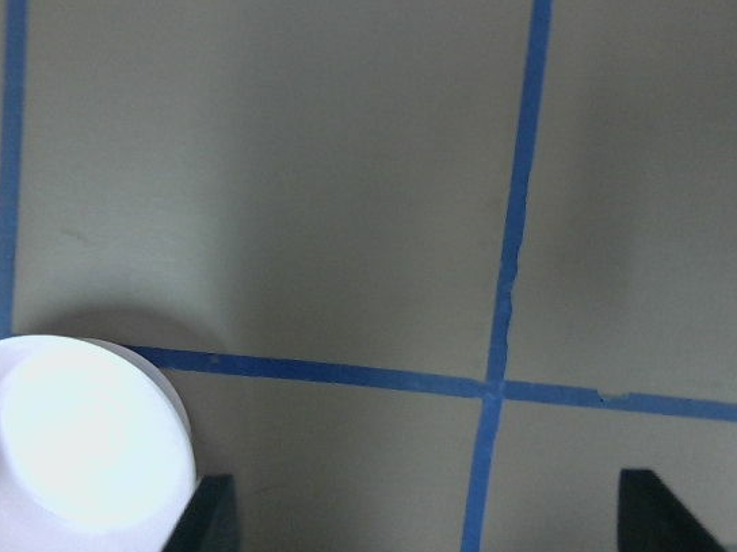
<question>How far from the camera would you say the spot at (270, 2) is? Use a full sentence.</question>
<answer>The distance from the camera to the spot at (270, 2) is 32.0 cm.</answer>
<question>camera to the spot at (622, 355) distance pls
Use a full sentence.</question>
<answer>The camera is separated from the spot at (622, 355) by 35.9 cm.</answer>
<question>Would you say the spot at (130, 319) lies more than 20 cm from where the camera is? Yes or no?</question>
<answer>yes</answer>
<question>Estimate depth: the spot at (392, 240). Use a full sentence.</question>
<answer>Seen from the camera, the spot at (392, 240) lies at a depth of 34.1 cm.</answer>
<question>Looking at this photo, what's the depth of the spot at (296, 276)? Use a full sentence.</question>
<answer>The range from the camera to the spot at (296, 276) is 34.1 cm.</answer>
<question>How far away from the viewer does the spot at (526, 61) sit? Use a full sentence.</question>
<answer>The distance from the camera to the spot at (526, 61) is 33.2 cm.</answer>
